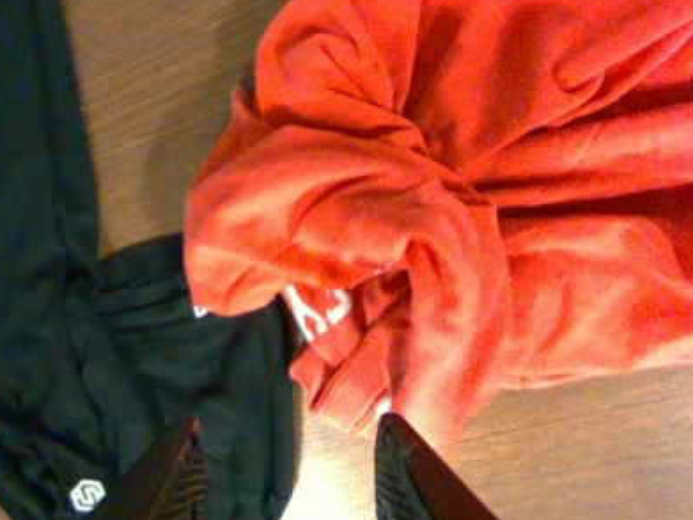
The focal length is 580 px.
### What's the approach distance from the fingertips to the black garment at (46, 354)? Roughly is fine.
23 centimetres

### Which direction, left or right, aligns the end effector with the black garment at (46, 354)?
left

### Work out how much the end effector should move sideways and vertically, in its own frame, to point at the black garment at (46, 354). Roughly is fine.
16 centimetres left, then 16 centimetres down

